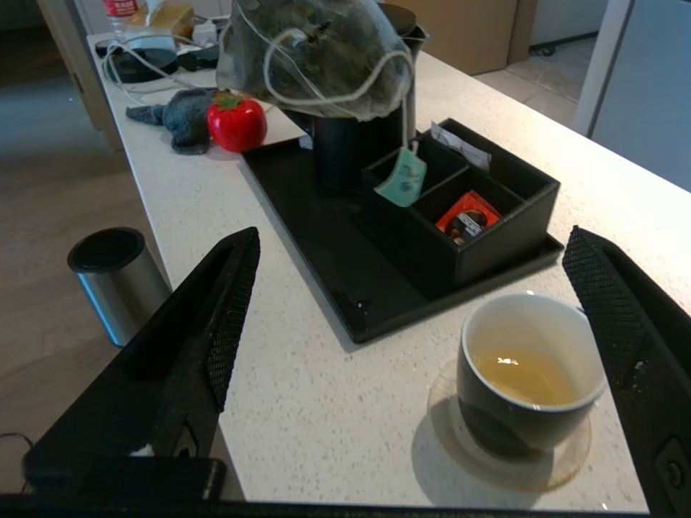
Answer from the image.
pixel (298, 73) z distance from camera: 0.38 m
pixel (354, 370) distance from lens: 0.39 m
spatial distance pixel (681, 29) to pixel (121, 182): 2.35 m
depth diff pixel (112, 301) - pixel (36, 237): -0.61 m
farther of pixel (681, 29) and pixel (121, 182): pixel (121, 182)
